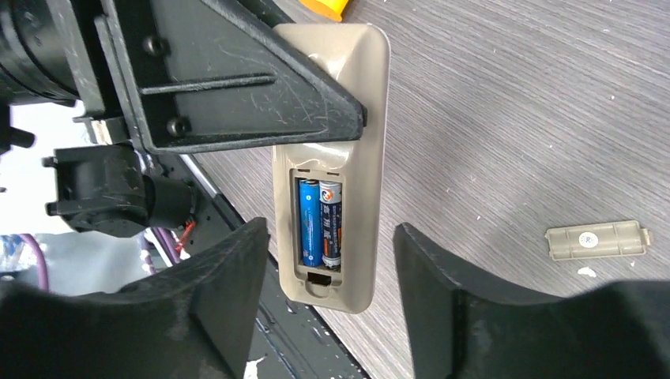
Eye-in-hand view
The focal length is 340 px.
Going 0.86 inches along the direction the fingers point: short of the blue battery at (308,185) still? True or false?
false
Give the depth of the dark battery at (329,187) relative to the camera. [inches] A rough figure will do. Don't use digits.
six inches
